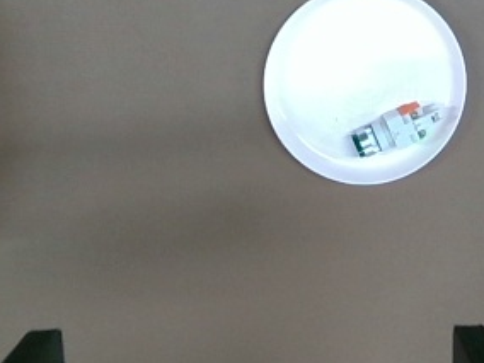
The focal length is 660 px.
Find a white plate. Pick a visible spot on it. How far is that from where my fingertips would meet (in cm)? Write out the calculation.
Where the fingertips would meet: at (258, 340), depth ≈ 16.4 cm
White plate: at (360, 53), depth ≈ 61.1 cm
Ahead = object depth - fingertip depth = 61.1 - 16.4 = 44.7 cm
Right of the fingertips ≈ 6.4 cm
Down from the fingertips ≈ -10.2 cm
Total distance = √(ahead² + right² + down²) = √(44.7² + 6.4² + (-10.2)²) = 46.3 cm
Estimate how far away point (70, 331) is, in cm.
65.9
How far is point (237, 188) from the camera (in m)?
0.635
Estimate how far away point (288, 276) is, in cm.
64.6
